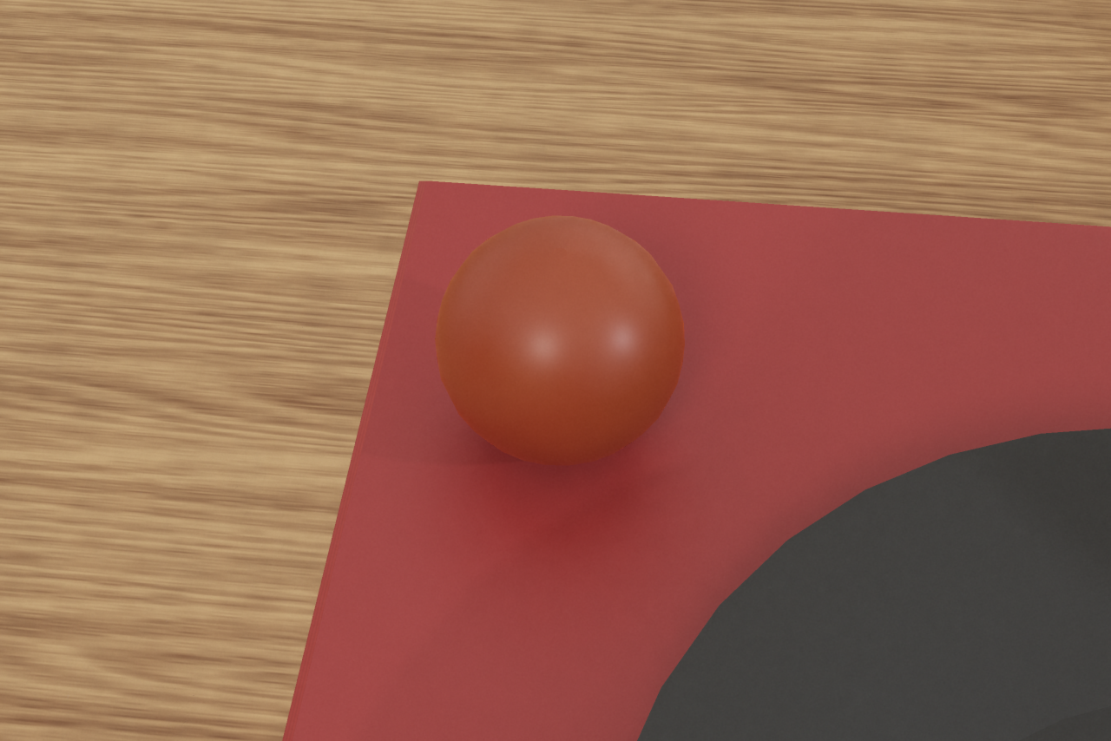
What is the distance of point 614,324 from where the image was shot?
7.86 inches

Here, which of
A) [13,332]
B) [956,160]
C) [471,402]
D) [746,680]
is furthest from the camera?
[956,160]

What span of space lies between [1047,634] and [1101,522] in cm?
1.9

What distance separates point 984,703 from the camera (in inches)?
7.54

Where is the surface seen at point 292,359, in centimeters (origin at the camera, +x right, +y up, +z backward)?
(-23.6, 1.0, -121.6)

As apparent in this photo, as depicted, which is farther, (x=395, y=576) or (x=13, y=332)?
(x=13, y=332)

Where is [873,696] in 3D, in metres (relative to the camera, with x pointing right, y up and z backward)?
(0.044, -0.045, -0.188)

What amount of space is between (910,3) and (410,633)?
149.3 cm

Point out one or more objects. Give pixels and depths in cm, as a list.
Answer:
- ball (560, 340): 19.8 cm

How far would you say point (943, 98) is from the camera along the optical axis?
1449 mm

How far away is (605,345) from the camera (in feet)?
0.653

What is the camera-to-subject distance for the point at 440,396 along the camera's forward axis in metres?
0.236

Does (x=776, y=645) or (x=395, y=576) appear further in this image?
(x=395, y=576)

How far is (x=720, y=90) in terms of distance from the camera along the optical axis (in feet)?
4.786

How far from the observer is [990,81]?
57.76 inches

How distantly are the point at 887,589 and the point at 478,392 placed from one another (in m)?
0.066

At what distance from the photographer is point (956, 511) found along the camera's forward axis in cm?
20.0

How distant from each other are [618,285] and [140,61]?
55.59 inches
